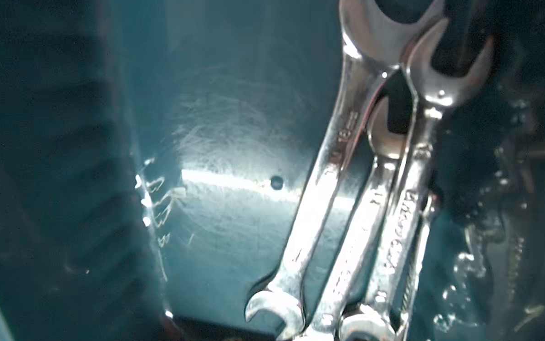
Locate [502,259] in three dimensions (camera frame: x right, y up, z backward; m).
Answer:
(0.072, -0.026, -0.090)

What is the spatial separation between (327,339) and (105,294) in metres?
0.113

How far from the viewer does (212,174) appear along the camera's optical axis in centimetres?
14.3

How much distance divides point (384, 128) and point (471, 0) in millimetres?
47

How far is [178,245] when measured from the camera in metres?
0.162

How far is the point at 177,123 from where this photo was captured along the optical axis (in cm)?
13.8

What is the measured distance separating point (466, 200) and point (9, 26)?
160 mm

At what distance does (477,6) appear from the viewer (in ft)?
0.327

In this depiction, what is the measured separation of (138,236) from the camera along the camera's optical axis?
0.159 m

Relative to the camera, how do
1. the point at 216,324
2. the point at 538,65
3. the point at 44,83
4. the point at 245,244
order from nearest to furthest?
the point at 538,65 < the point at 44,83 < the point at 245,244 < the point at 216,324

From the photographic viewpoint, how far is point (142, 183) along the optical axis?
15.1 centimetres

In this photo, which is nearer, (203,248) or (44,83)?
(44,83)

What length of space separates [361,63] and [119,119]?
10.3cm

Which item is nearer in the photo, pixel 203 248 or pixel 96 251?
pixel 96 251

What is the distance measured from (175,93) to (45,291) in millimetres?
86

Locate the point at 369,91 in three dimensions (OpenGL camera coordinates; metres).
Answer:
(0.037, 0.027, -0.115)

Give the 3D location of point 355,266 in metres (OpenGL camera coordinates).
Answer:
(0.040, -0.043, -0.144)

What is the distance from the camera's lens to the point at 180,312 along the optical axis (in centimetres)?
17.9

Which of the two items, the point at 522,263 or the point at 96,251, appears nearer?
the point at 522,263

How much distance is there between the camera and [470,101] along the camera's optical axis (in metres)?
0.105

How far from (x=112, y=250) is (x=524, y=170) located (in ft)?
0.541

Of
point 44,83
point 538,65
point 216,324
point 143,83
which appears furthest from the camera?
point 216,324

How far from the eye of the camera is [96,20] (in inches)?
4.85
